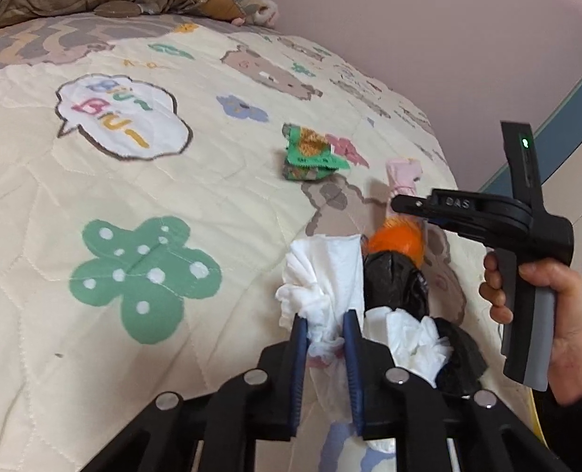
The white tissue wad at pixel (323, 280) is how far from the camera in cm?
13.0 centimetres
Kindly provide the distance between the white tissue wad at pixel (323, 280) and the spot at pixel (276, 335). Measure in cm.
5.7 centimetres
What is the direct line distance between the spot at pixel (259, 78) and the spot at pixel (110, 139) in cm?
37.5 centimetres
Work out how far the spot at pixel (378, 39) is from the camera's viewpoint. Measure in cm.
126.9 centimetres
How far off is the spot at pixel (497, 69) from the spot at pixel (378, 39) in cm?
71.4 centimetres
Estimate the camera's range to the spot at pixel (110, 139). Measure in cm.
20.4 centimetres
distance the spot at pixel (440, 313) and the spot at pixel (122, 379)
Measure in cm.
28.0 centimetres
